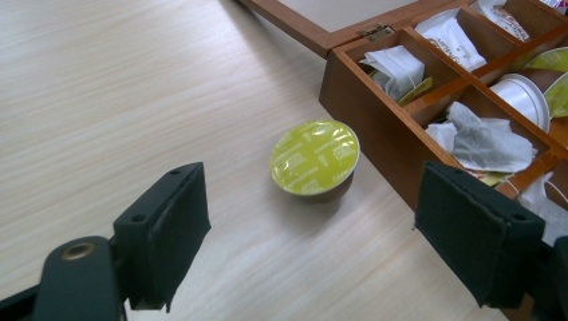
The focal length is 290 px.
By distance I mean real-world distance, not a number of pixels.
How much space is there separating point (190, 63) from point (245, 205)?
140 millimetres

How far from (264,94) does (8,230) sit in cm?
18.7

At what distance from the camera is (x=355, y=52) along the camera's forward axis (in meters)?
0.199

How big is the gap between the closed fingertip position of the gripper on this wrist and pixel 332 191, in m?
0.054

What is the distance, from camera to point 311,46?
0.211 meters

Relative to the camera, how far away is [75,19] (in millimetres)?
268

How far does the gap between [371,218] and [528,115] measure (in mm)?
119

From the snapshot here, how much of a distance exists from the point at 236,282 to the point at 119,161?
11.4 centimetres

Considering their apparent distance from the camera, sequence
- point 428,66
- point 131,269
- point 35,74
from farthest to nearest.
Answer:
point 35,74, point 428,66, point 131,269

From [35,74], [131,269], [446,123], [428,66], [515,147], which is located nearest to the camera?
[131,269]

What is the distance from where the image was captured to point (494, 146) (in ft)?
0.520

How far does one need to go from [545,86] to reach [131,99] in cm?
29.9

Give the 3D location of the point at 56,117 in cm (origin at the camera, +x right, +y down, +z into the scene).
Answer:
(-16.7, -3.2, 21.2)

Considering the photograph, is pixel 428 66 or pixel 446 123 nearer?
pixel 446 123

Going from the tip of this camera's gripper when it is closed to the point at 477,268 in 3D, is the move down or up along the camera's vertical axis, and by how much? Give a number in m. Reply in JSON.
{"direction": "down", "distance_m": 0.018}

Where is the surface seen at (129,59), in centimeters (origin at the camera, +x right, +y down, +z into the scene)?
(-13.3, -8.7, 24.8)

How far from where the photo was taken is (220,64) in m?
0.252

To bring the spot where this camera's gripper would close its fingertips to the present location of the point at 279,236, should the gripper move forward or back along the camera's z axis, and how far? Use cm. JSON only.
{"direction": "forward", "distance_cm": 6.6}

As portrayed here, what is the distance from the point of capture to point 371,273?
0.171 m

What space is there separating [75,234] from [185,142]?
87mm

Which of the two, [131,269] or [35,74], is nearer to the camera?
[131,269]

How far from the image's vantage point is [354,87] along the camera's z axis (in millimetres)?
190

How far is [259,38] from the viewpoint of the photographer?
27.4cm

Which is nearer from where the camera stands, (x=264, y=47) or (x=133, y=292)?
(x=133, y=292)

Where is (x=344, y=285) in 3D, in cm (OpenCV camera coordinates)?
(3.5, 7.2, 16.7)

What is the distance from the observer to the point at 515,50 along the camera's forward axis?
0.671ft

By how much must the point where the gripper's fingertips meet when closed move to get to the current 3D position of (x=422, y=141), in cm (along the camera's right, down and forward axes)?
(6.6, -1.8, 4.5)
